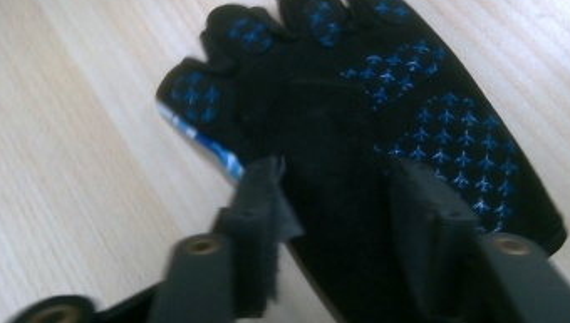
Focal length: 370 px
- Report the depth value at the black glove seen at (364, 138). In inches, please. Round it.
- 4 inches
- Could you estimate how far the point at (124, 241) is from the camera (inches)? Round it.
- 4 inches
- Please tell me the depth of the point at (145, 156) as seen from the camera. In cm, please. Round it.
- 12 centimeters
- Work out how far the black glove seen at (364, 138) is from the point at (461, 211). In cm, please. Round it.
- 3 centimeters
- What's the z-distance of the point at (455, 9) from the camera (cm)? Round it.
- 14 centimeters
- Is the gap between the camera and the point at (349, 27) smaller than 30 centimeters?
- yes
